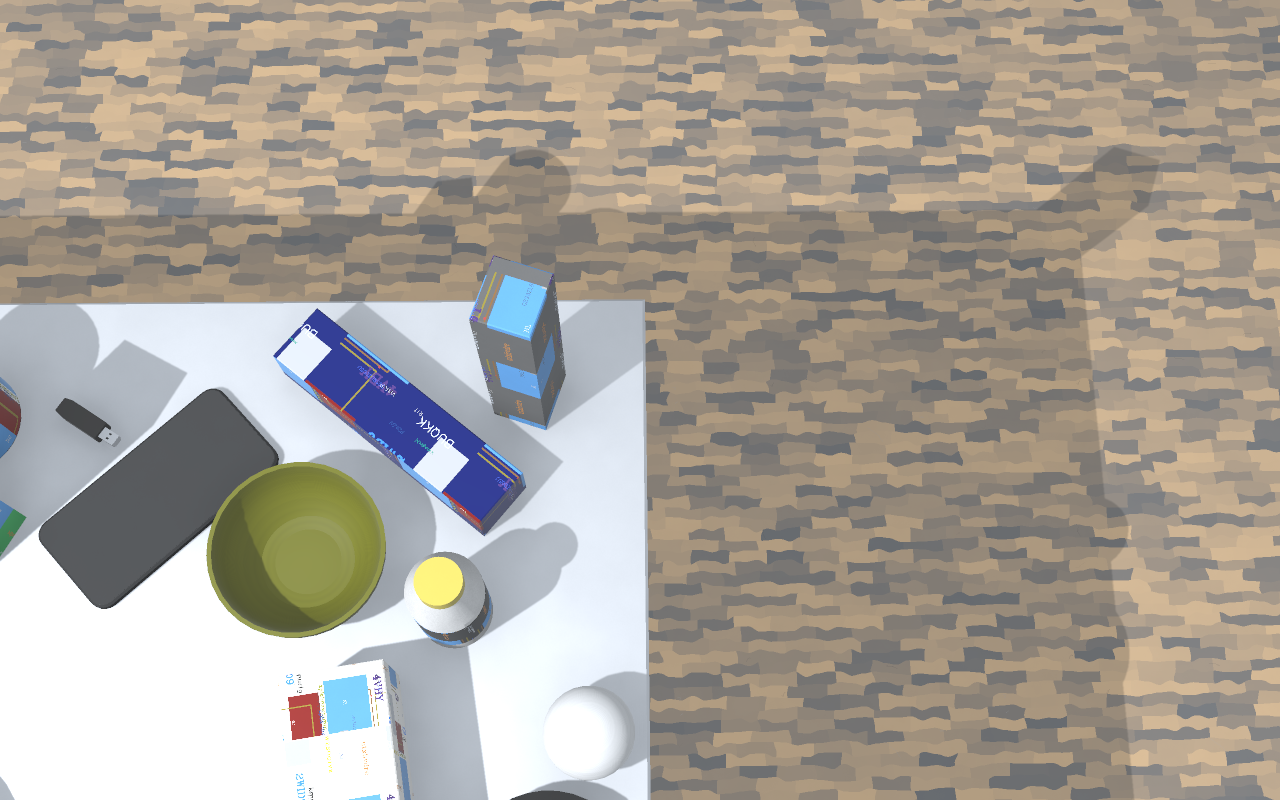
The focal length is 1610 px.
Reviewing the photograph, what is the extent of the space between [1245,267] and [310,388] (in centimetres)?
145.7

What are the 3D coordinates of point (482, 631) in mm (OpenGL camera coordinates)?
(-104, -152, -1062)

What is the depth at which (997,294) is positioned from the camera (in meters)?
2.11

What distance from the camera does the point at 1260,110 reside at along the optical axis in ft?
7.18

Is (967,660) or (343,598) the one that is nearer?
(343,598)

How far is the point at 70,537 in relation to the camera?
3.554ft

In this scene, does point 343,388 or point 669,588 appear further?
point 669,588

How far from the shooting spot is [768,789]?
1.92 m

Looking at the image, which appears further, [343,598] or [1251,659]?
[1251,659]

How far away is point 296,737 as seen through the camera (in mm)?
980

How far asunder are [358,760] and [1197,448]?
1393 mm

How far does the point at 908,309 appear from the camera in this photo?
2100mm

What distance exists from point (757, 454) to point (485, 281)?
113.1 cm

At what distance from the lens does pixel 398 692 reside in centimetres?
104.8

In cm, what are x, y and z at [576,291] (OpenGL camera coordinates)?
(-8.3, 14.1, -210.4)

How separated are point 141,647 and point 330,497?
158 mm

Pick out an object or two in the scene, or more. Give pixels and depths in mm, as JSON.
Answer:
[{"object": "phone", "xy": [155, 498], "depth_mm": 1092}, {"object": "ball", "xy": [588, 732], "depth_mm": 998}]

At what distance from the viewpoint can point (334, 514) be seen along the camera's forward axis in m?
1.09
